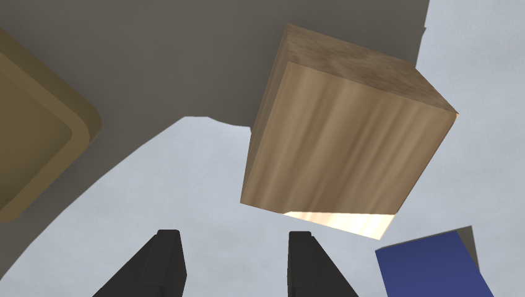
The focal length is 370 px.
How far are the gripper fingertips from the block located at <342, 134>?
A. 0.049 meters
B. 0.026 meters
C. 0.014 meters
A
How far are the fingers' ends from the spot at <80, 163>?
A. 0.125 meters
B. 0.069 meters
A
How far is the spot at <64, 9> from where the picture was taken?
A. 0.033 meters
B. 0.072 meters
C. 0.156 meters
C
